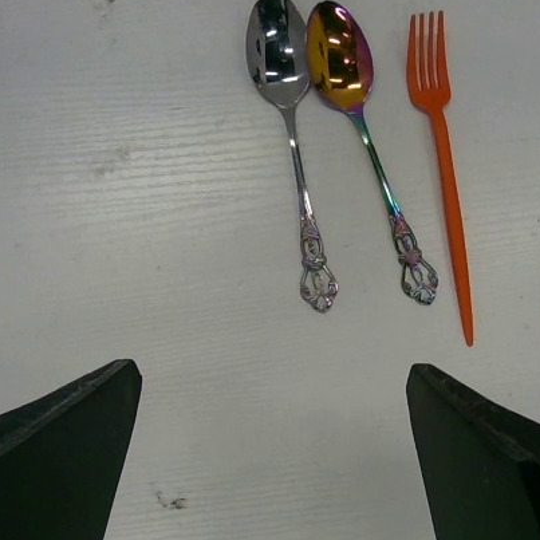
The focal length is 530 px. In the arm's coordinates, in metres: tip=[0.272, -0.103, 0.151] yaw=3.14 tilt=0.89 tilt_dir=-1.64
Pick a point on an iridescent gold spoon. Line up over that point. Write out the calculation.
Iridescent gold spoon: pixel (338, 47)
Spot straight below the gripper: (264, 345)
Offset right in the image: about 0.037 m
Offset up in the image: about 0.151 m
Image right, in the arm's axes = (cos(yaw), sin(yaw)) = (cos(3.14), sin(3.14)) = (-1.000, 0.002)
Image up, in the arm's axes = (-sin(yaw), cos(yaw)) = (-0.002, -1.000)
Move = offset right * image right + offset up * image up = 0.037 * (-1.000, 0.002) + 0.151 * (-0.002, -1.000) = (-0.037, -0.151) m
Target = tip + move = (0.272, -0.103) + (-0.037, -0.151) = (0.235, -0.254) m
Distance to move = sqrt((-0.037)^2 + (-0.151)^2) = 0.155 m
Lined up to begin with (within 0.02 m)? 0.155 >= 0.02, so no
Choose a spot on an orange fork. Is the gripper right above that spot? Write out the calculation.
Orange fork: pixel (429, 90)
Spot straight below the gripper: (264, 345)
Offset right in the image: about 0.089 m
Offset up in the image: about 0.138 m
Image right, in the arm's axes = (cos(yaw), sin(yaw)) = (cos(3.14), sin(3.14)) = (-1.000, 0.002)
Image up, in the arm's axes = (-sin(yaw), cos(yaw)) = (-0.002, -1.000)
Move = offset right * image right + offset up * image up = 0.089 * (-1.000, 0.002) + 0.138 * (-0.002, -1.000) = (-0.089, -0.138) m
Target = tip + move = (0.272, -0.103) + (-0.089, -0.138) = (0.183, -0.241) m
Distance to move = sqrt((-0.089)^2 + (-0.138)^2) = 0.164 m
Lined up (within 0.02 m)? 0.164 >= 0.02, so no
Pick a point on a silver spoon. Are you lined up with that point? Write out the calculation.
Silver spoon: pixel (275, 30)
Spot straight below the gripper: (264, 345)
Offset right in the image: about 0.005 m
Offset up in the image: about 0.158 m
Image right, in the arm's axes = (cos(yaw), sin(yaw)) = (cos(3.14), sin(3.14)) = (-1.000, 0.002)
Image up, in the arm's axes = (-sin(yaw), cos(yaw)) = (-0.002, -1.000)
Move = offset right * image right + offset up * image up = 0.005 * (-1.000, 0.002) + 0.158 * (-0.002, -1.000) = (-0.005, -0.158) m
Target = tip + move = (0.272, -0.103) + (-0.005, -0.158) = (0.267, -0.261) m
Distance to move = sqrt((-0.005)^2 + (-0.158)^2) = 0.158 m
Lined up (within 0.02 m)? 0.158 >= 0.02, so no
